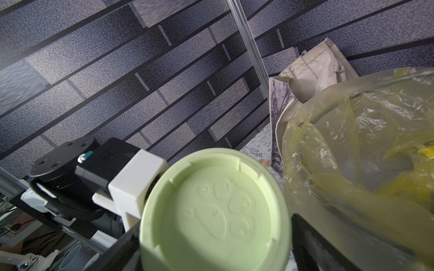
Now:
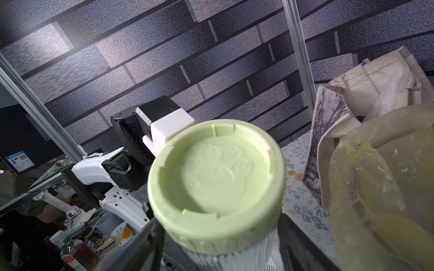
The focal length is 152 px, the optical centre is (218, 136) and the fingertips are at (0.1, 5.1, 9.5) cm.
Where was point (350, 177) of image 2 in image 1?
[295, 151]
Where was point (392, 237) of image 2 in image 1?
[325, 190]
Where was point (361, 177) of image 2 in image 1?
[302, 149]
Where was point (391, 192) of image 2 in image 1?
[326, 157]
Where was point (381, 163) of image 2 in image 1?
[317, 135]
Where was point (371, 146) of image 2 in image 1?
[309, 122]
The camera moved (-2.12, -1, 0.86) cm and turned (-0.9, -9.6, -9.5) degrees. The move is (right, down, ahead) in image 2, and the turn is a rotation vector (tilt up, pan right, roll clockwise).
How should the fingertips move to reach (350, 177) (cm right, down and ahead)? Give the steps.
In image 1: (295, 151)
Lens distortion: small
Without the rotation = (295, 151) rotated by (0.9, 9.6, 9.5) degrees = (326, 166)
Parallax in x = 326 - 350 = -24 px
Pixels from centre = 326 - 218 = 108 px
Depth = (focal length * move right - pixels from centre * move ahead) / parallax = (152 * (-2.12) - 108 * 0.86) / (-24) = (-322.24 - 92.88) / (-24) = -415.12 / (-24) = 17.3 cm
Right of the camera ~ 15.0 cm
Down from the camera ~ 4.4 cm
From the fingertips = (right, down, depth) - fingertips = (15.0, 4.4, 17.3) - (0.1, 5.1, 9.5) = (14.9, -0.7, 7.8) cm
Between the fingers? no
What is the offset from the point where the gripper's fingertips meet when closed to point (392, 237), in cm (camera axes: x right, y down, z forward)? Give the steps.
In image 1: (325, 190)
Lens distortion: small
Without the rotation = (325, 190) rotated by (0.9, 9.6, 9.5) degrees = (355, 216)
Parallax in x = 355 - 392 = -37 px
Pixels from centre = 355 - 218 = 137 px
Depth = (focal length * move right - pixels from centre * move ahead) / parallax = (152 * (-2.12) - 137 * 0.86) / (-37) = (-322.24 - 117.82) / (-37) = -440.06 / (-37) = 11.9 cm
Right of the camera ~ 13.7 cm
Down from the camera ~ 7.4 cm
From the fingertips = (right, down, depth) - fingertips = (13.7, 7.4, 11.9) - (0.1, 5.1, 9.5) = (13.6, 2.3, 2.4) cm
Between the fingers? no
